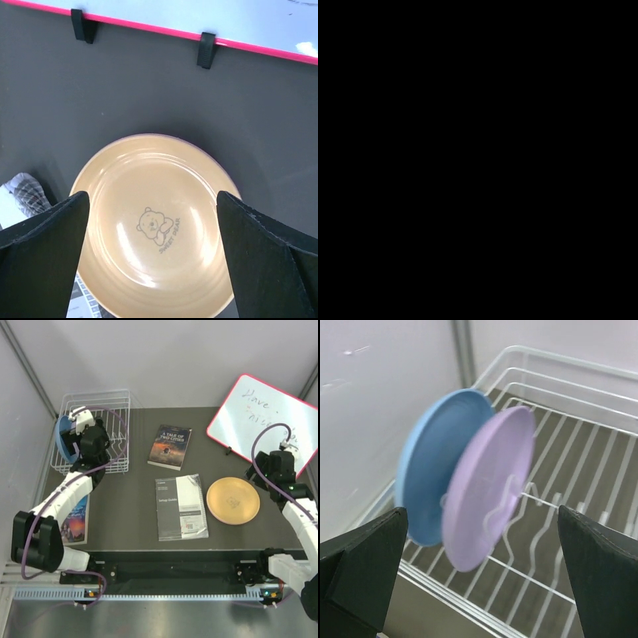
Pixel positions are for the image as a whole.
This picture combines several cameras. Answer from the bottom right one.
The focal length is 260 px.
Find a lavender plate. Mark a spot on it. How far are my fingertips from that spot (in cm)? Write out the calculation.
Where the fingertips would meet: at (481, 512), depth ≈ 14.9 cm
Lavender plate: at (486, 486), depth ≈ 30.4 cm
Forward = object depth − fingertip depth = 30.4 − 14.9 = 15.5 cm
Right of the fingertips ≈ 0.7 cm
Down from the fingertips ≈ -1.1 cm
Total distance = √(forward² + right² + down²) = √(15.5² + 0.7² + (-1.1)²) = 15.6 cm
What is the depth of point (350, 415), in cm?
37.5
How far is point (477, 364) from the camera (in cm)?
54.3
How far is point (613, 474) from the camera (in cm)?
41.9
